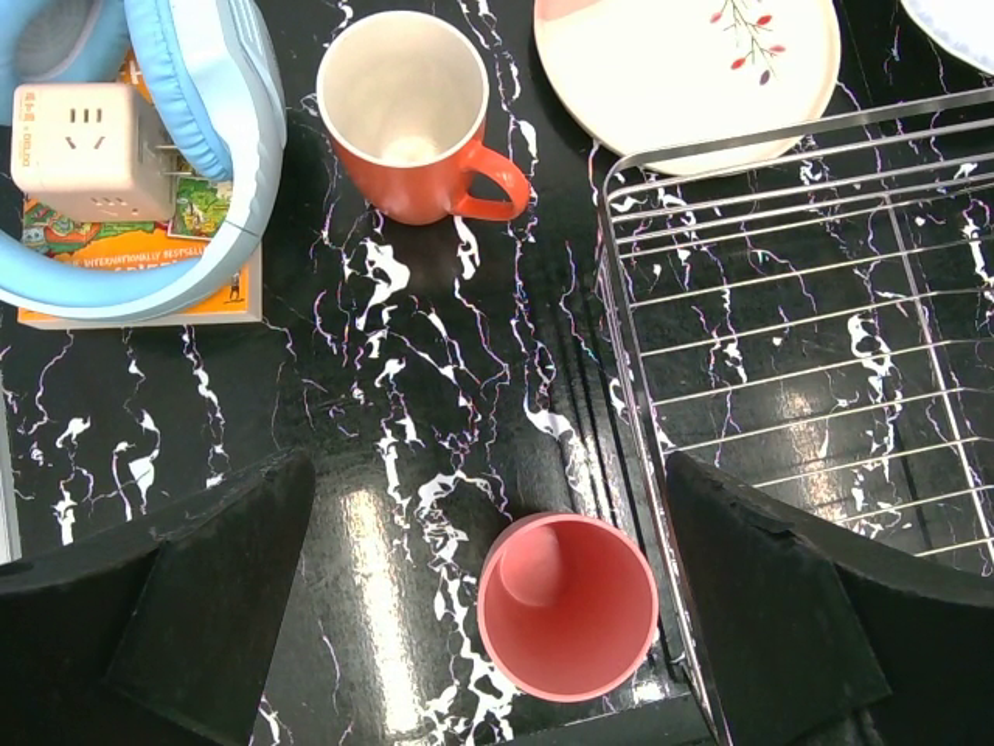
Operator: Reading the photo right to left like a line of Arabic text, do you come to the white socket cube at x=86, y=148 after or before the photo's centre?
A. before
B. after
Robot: B
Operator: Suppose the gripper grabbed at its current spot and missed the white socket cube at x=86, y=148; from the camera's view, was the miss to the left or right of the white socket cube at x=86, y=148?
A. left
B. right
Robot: B
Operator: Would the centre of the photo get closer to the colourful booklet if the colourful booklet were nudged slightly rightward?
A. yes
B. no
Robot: A
